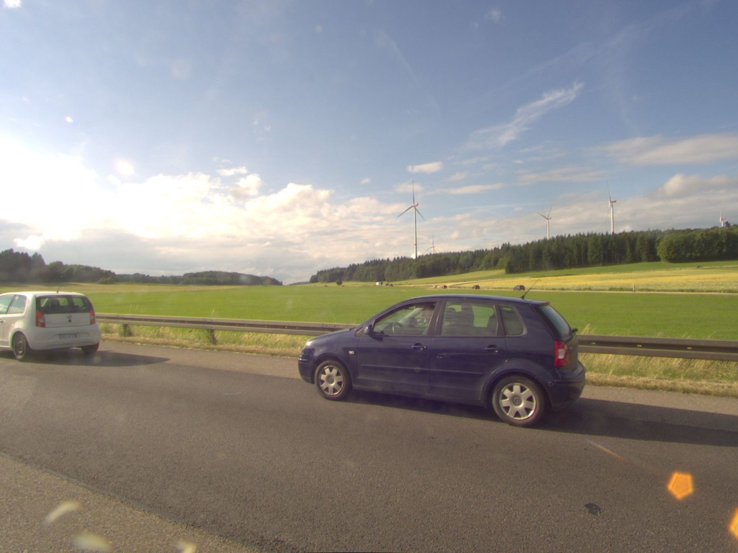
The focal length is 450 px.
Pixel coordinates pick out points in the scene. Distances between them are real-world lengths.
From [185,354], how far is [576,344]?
8651mm

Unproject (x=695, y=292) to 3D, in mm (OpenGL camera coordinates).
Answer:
(55671, -2725, -79739)

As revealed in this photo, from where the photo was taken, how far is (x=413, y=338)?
5.67 meters

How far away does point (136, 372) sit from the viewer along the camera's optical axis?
322 inches

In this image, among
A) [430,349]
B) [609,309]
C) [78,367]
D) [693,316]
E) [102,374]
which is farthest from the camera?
[609,309]

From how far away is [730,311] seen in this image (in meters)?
45.3

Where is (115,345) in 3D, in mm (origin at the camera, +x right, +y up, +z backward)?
(-6896, -1812, -12001)

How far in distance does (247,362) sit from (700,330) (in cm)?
3111

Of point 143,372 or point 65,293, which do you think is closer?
point 143,372

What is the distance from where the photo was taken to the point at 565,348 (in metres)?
4.97

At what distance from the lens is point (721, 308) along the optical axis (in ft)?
159

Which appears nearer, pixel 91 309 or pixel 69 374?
pixel 69 374

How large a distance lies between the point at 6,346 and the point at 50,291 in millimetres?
1446

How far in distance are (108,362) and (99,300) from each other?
1.99 m

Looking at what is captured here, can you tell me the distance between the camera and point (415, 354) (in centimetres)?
551

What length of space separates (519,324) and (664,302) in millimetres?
66334

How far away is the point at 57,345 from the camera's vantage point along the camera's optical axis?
31.2 feet

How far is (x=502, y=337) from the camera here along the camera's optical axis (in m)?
5.78

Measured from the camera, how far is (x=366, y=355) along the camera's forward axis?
5.93m

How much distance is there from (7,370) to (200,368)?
3584 mm

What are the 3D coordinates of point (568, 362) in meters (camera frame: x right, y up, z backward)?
(2.12, -0.88, -4.90)

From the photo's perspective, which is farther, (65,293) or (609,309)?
(609,309)

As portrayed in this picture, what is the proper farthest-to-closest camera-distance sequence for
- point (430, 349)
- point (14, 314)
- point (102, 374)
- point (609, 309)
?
point (609, 309), point (14, 314), point (102, 374), point (430, 349)
